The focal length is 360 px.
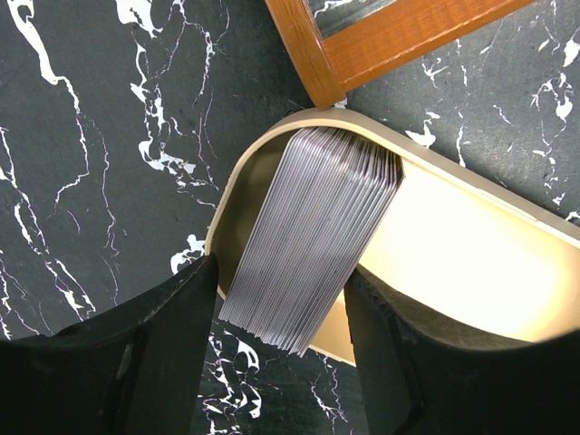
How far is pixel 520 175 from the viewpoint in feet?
0.530

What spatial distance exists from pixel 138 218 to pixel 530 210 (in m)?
0.194

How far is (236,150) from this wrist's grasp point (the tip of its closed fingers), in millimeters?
64

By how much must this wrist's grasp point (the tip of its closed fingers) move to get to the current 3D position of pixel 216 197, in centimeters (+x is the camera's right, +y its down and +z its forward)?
(-3.4, -3.1, 4.1)

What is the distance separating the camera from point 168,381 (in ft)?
0.288

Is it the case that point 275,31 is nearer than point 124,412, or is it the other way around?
point 124,412

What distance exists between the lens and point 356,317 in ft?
0.394

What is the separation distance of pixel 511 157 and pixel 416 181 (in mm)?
42

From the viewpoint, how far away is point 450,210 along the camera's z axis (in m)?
0.171

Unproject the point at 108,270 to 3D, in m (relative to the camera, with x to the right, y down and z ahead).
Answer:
(-0.112, 0.032, 0.225)

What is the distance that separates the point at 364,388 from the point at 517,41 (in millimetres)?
144

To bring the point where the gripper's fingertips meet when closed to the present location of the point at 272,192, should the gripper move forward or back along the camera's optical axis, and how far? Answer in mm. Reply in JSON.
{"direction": "back", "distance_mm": 27}

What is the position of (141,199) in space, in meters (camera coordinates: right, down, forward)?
(-0.079, -0.011, 0.198)

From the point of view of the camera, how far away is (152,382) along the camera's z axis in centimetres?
7.8

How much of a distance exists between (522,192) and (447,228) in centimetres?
3.7

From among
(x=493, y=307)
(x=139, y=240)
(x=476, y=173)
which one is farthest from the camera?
(x=139, y=240)

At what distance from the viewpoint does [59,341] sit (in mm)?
61

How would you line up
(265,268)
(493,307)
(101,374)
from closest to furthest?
(101,374) → (265,268) → (493,307)

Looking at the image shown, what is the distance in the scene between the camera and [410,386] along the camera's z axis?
70mm

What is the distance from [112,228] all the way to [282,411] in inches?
6.98

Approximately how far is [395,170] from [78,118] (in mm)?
161

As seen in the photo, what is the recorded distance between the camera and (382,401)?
89 millimetres

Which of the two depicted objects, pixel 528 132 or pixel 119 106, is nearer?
pixel 528 132

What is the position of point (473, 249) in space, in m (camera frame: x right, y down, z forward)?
(0.095, 0.015, 0.177)

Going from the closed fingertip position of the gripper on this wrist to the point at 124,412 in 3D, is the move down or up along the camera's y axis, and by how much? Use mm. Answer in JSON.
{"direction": "down", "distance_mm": 18}

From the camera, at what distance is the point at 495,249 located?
175 mm

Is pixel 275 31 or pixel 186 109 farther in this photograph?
pixel 186 109
